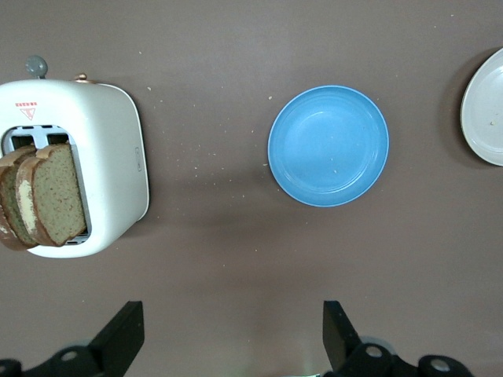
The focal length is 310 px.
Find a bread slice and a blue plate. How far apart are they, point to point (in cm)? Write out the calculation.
Bread slice: at (48, 192), depth: about 32.1 cm
Blue plate: at (328, 139), depth: about 51.1 cm
Offset across the image: about 35.5 cm
Depth offset = 51.1 - 32.1 = 19.0 cm
Total distance = sqrt(offset across the image^2 + depth offset^2) = sqrt(35.5^2 + 19.0^2) = 40.3 cm
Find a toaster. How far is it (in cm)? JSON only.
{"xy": [89, 115], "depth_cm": 35.6}
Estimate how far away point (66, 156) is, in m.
0.351
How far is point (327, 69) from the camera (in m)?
0.486
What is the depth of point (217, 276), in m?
0.584
